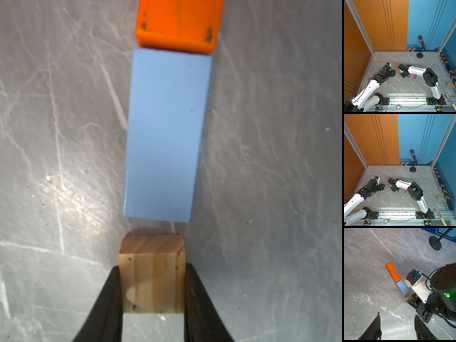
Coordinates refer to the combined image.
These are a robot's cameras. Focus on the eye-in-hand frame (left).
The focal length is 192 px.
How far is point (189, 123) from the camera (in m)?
0.07
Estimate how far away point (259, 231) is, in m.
0.10
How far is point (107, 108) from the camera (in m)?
0.09
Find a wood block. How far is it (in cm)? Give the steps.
Pixel: (151, 254)
Endpoints: (119, 274), (185, 274)
Size in pixels = 185 - 119 = 66 px
Actual size ≈ 2.9 cm
Distance = focal length · actual size / size in pixels = 192 · 2.9 / 66 = 8.4 cm
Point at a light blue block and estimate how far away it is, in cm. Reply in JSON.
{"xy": [165, 133], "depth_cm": 7.3}
